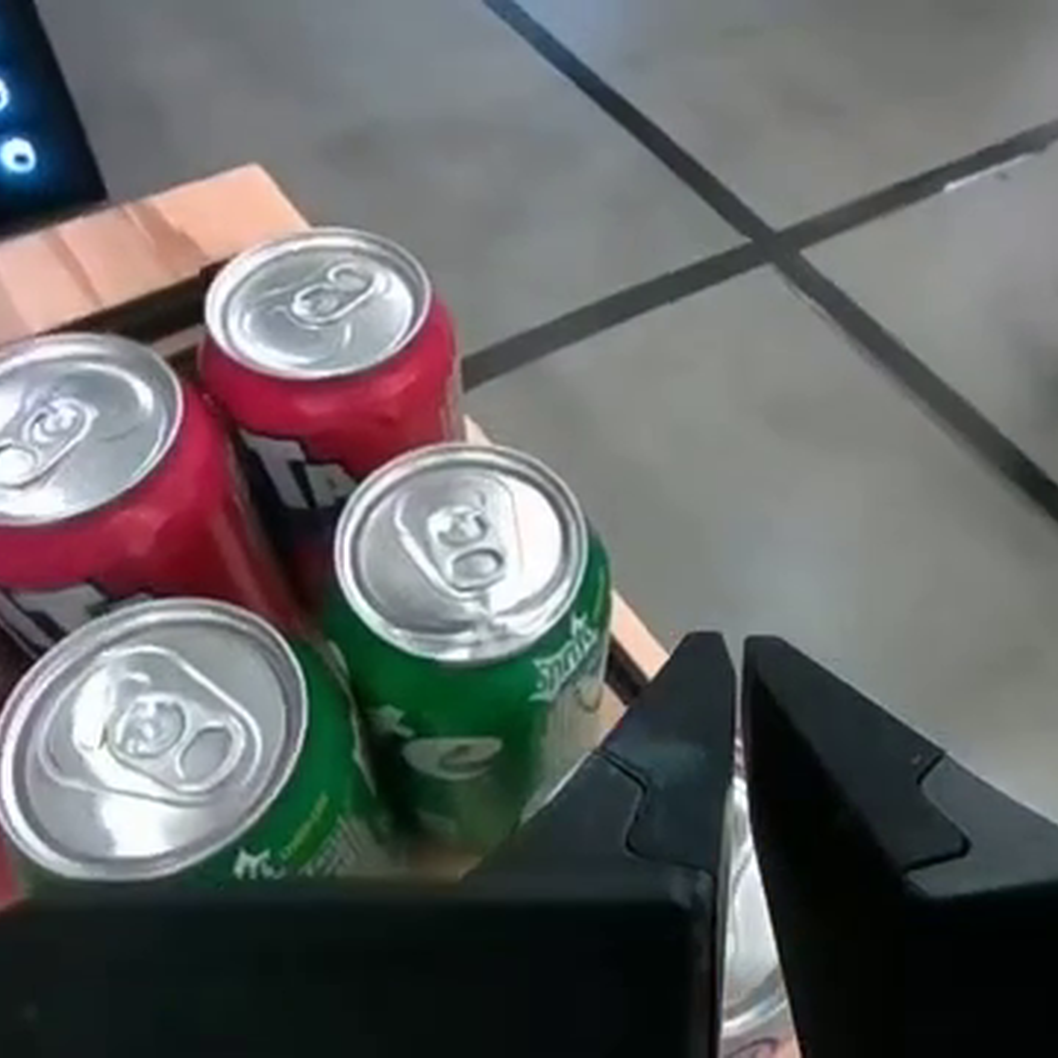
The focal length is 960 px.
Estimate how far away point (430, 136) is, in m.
2.110
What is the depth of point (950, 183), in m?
2.182
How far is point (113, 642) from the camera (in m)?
0.182
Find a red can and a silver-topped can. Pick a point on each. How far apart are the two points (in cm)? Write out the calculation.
Red can: pixel (86, 512), depth ≈ 19.9 cm
Silver-topped can: pixel (471, 601), depth ≈ 19.2 cm
Offset in the image plane ≈ 8.4 cm
Depth offset = 19.9 - 19.2 = 0.7 cm
Straight-line distance = √(offset in the image plane² + depth offset²) = √(8.4² + 0.7²) = 8.4 cm
